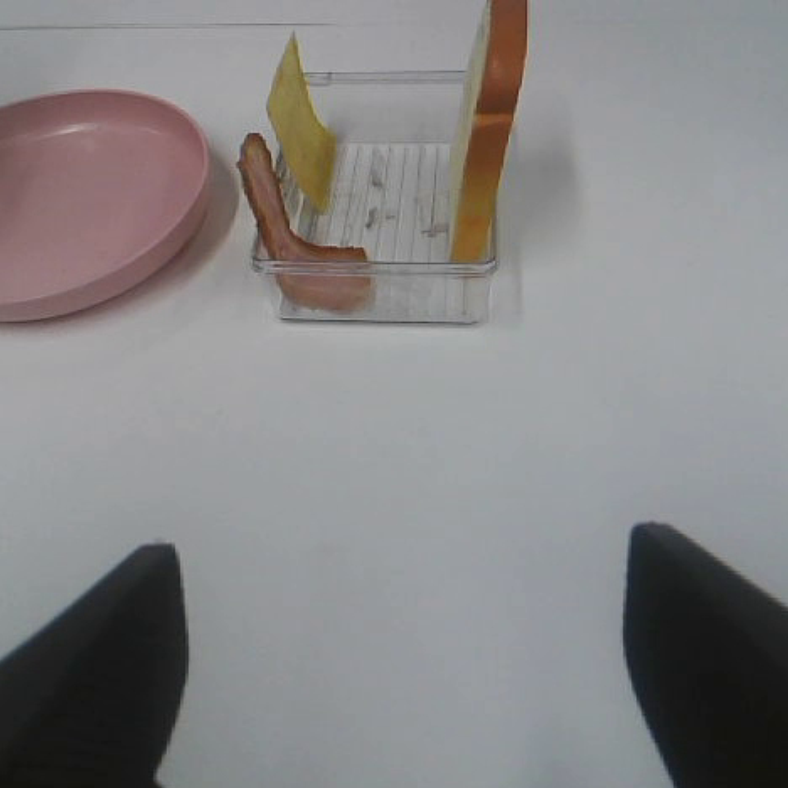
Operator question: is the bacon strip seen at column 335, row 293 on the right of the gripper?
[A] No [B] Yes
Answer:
A
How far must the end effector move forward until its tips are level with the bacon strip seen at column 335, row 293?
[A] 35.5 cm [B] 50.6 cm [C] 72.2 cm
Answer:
A
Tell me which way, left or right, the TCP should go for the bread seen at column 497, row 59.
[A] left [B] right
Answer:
B
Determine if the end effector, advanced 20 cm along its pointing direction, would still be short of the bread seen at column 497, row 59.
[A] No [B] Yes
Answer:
B
